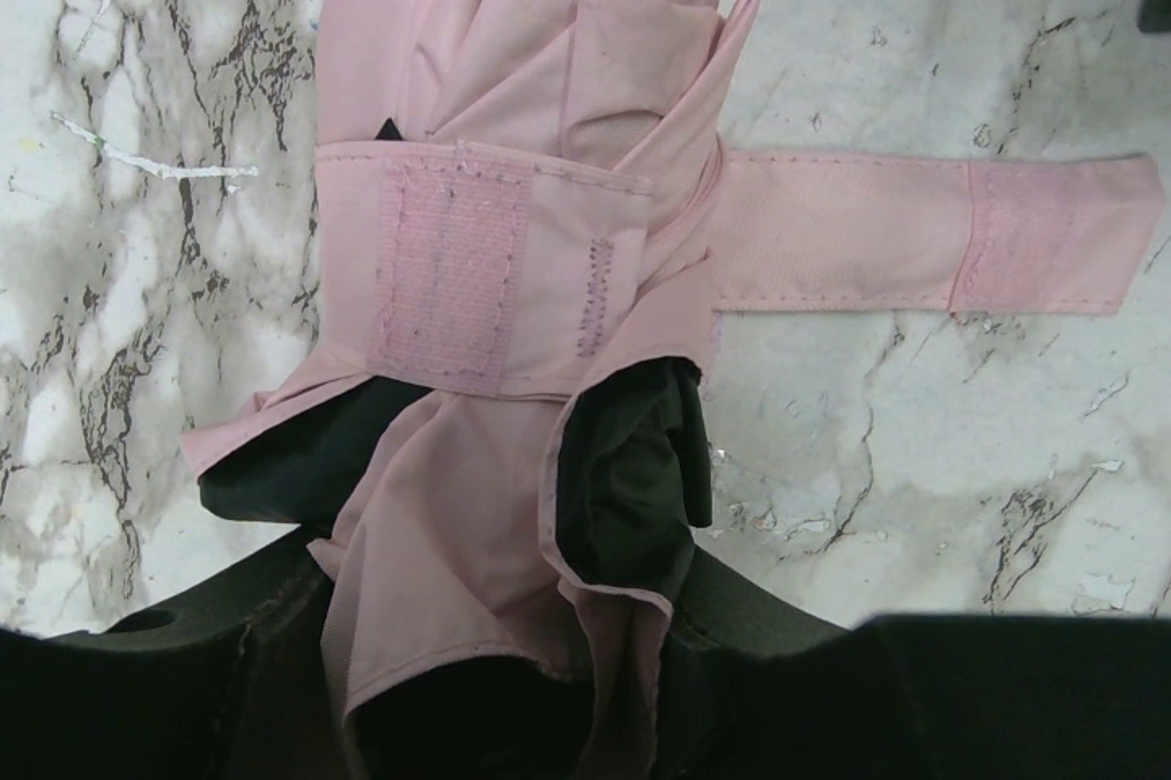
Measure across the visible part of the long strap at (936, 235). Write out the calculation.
True span ≈ 2.8 cm
Edge pixels: (936, 310), (938, 160)
Span in pixels = √((938 − 936)² + (310 − 160)²) = 150 px
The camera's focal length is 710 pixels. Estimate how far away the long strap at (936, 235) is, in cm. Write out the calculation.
Depth = focal length × true span / span in pixels = 710 × 2.8 / 150 = 13.3 cm
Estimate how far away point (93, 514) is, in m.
0.165
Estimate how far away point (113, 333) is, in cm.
15.2
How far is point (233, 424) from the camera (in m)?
0.107
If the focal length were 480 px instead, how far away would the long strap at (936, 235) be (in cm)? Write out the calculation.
Depth = focal length × true span / span in pixels = 480 × 2.8 / 150 = 9.0 cm
